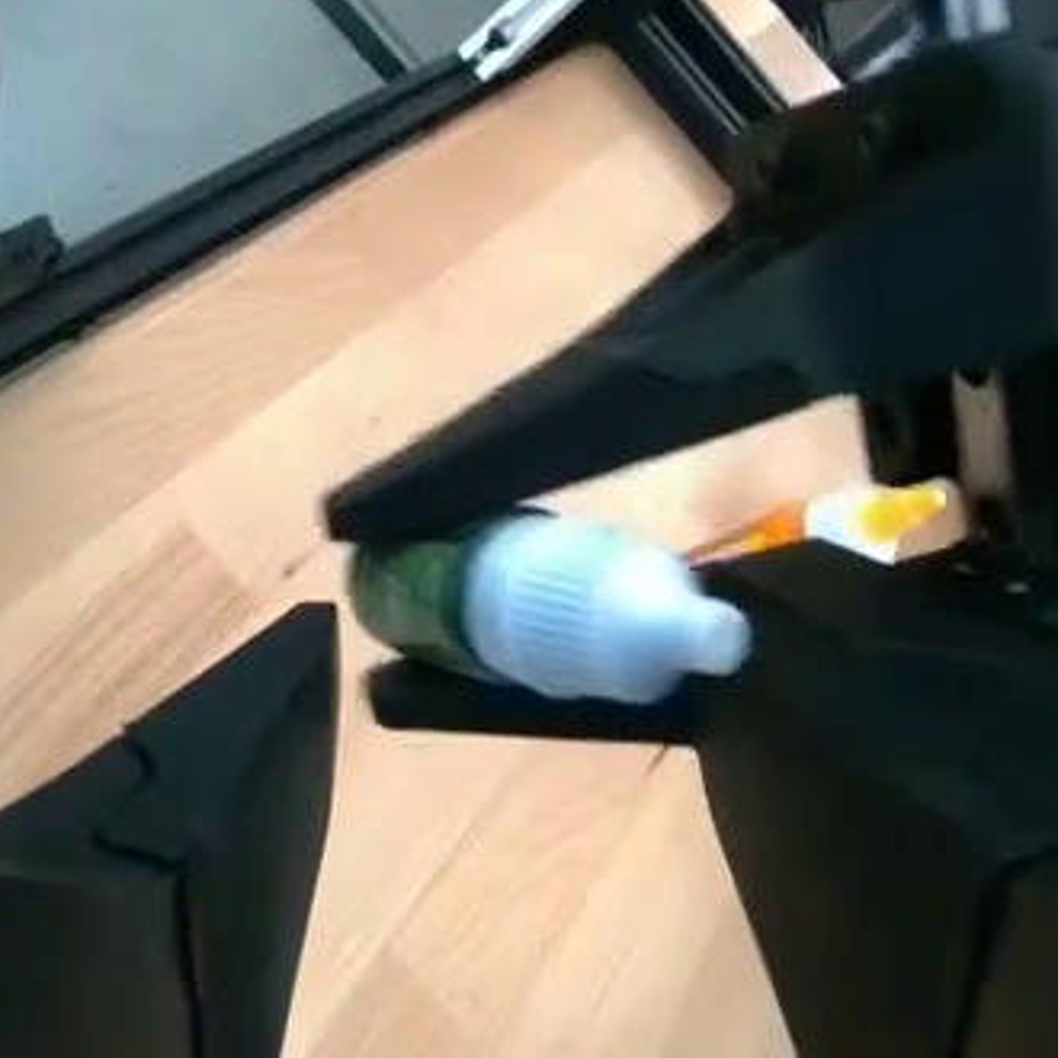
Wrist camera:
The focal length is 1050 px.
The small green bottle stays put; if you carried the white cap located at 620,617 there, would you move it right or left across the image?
Left
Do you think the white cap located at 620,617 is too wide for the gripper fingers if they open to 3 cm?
No
